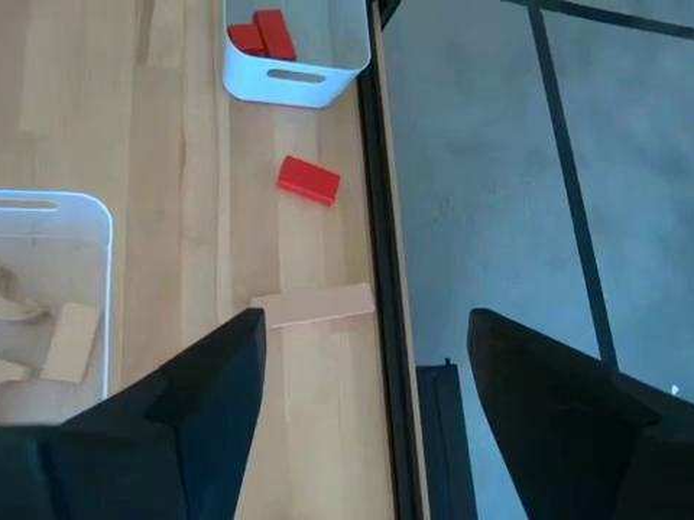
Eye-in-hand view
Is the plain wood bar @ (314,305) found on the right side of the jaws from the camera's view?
no
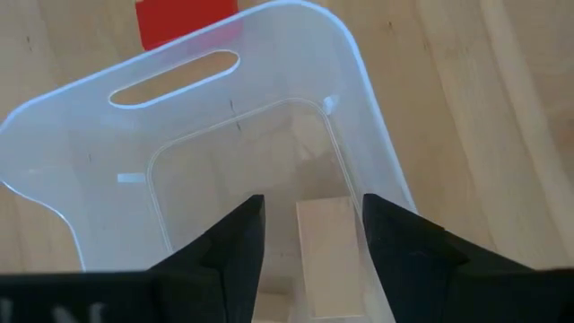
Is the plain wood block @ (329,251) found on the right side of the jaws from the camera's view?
yes
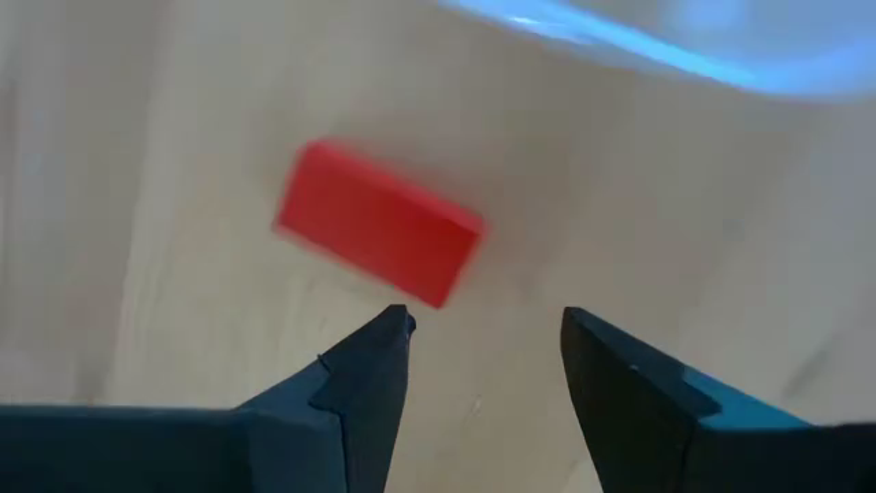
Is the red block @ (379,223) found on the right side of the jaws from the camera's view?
no
